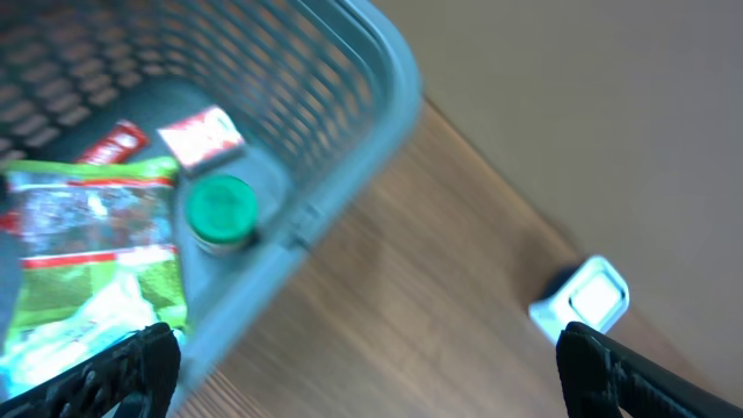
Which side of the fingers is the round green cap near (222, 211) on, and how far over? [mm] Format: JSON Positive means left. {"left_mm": 143}
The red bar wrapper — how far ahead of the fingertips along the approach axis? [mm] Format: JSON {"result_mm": 322}
